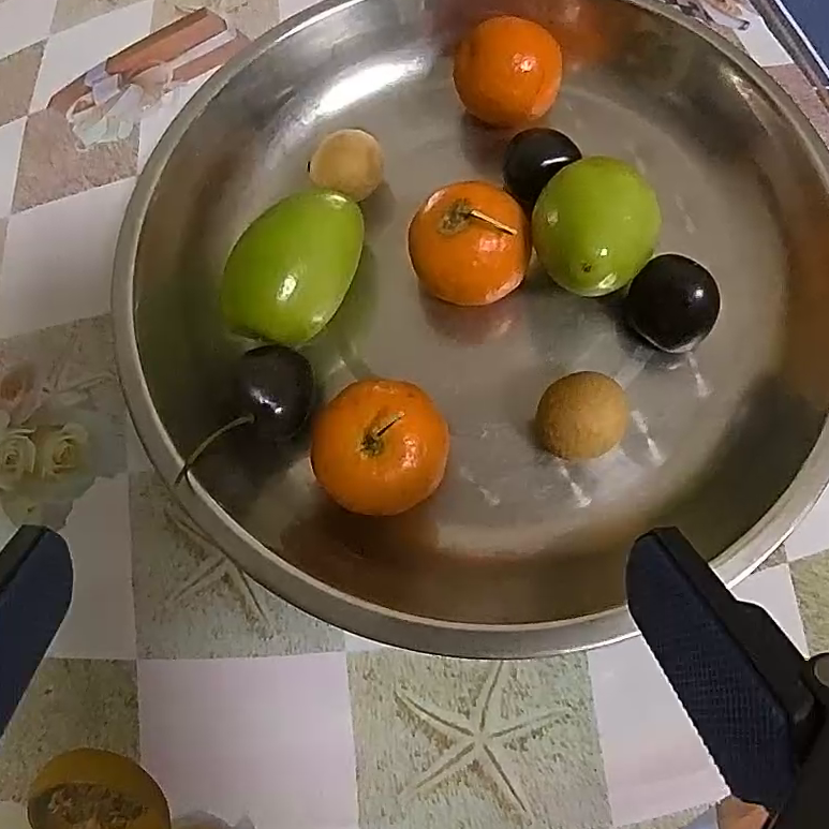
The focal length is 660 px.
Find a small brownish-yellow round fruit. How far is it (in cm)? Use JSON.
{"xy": [582, 412], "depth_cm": 16.6}
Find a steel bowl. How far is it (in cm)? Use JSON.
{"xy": [511, 562], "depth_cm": 17.3}
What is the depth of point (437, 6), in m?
0.231
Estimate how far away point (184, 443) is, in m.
0.177
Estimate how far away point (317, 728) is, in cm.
16.3
